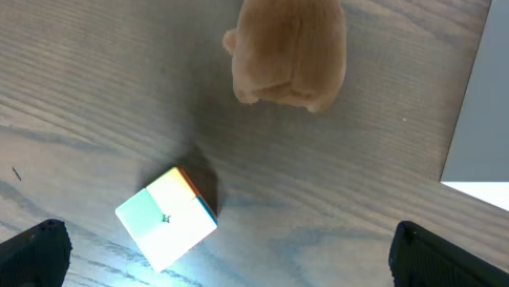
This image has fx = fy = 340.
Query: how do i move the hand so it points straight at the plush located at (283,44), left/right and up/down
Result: right 3.9 cm, up 1.7 cm
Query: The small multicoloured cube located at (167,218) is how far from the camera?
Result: approximately 22.3 cm
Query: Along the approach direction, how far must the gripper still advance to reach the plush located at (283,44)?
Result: approximately 15.3 cm
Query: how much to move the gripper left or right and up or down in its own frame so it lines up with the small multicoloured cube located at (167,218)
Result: left 3.7 cm, down 8.4 cm
